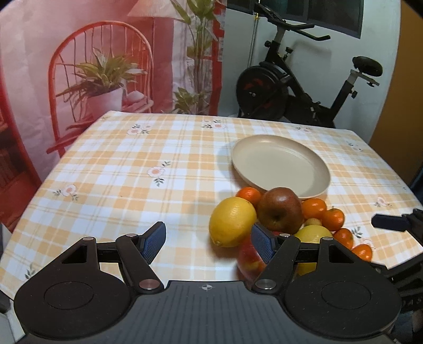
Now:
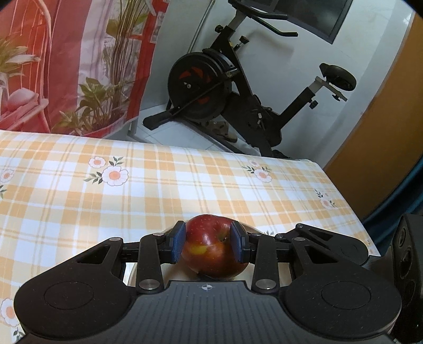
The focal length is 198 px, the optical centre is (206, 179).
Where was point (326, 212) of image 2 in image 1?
[355, 153]
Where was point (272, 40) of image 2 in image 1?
[313, 46]
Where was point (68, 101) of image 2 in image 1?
[166, 104]
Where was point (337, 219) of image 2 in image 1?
[365, 158]
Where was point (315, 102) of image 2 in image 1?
[355, 92]
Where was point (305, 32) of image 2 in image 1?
[337, 33]
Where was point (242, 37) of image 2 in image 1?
[287, 48]
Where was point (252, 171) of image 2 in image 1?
[299, 128]
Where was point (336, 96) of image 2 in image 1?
[370, 83]
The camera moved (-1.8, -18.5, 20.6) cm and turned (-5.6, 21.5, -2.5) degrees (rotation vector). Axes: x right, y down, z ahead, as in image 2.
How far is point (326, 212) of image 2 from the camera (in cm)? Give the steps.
Same point in image 1: (355, 153)
Lens distortion: too large to triangulate
Depth ≈ 36.8 cm
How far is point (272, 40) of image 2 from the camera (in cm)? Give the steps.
Same point in image 1: (313, 46)
Lens distortion: too large to triangulate
Depth ≈ 101.9 cm
